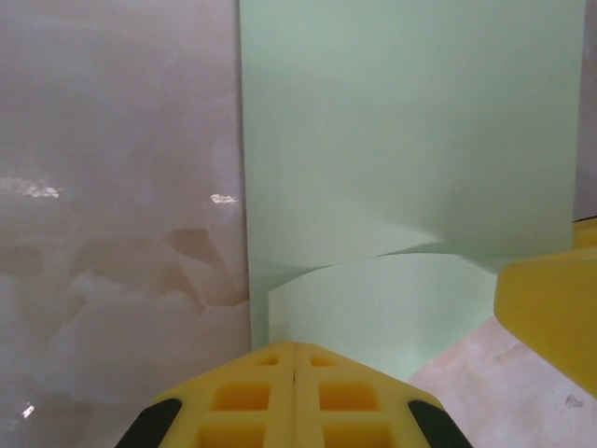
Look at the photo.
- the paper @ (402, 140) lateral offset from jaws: 32 mm to the right
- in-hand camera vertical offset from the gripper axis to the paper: 47 mm up
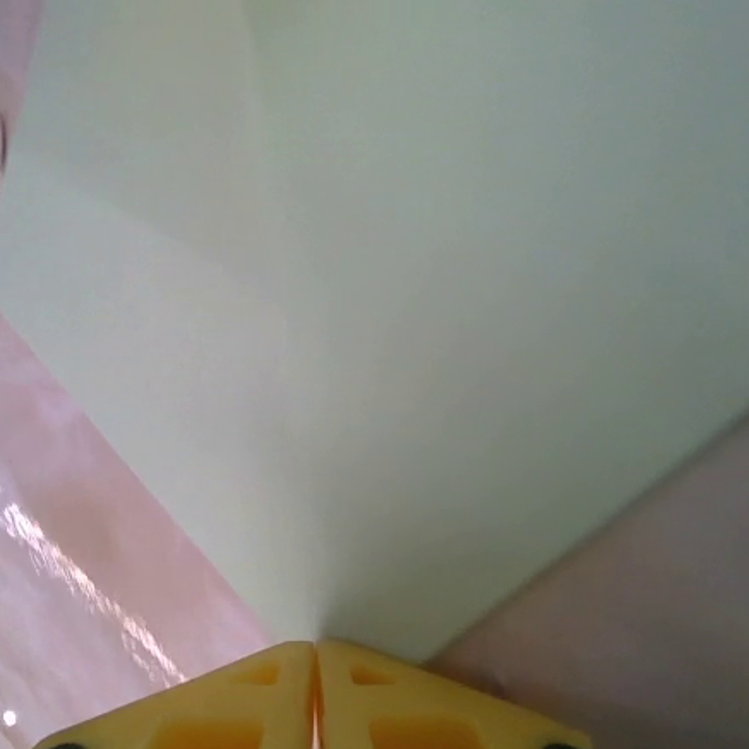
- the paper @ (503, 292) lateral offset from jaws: 18 mm to the right
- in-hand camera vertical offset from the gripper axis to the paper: 55 mm up
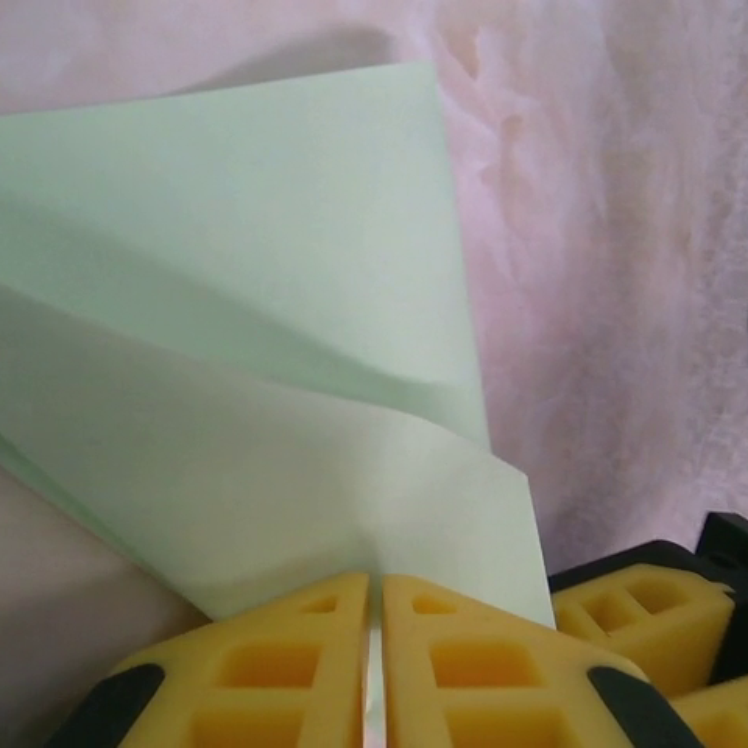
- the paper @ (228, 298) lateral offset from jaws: 18 mm to the left
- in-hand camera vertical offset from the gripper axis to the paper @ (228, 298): 48 mm up
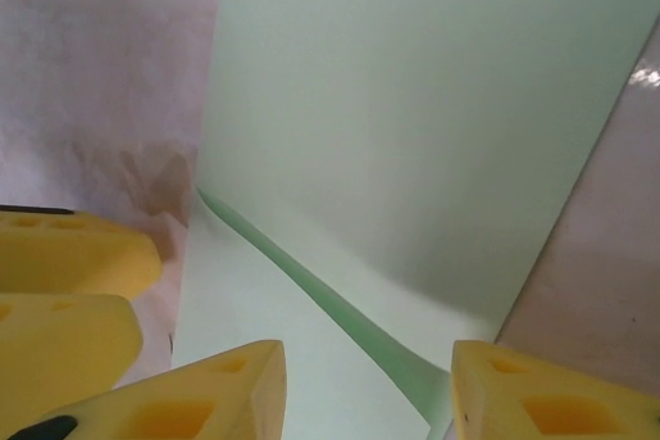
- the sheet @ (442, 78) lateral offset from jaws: 14 mm to the right
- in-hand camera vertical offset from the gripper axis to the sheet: 47 mm up
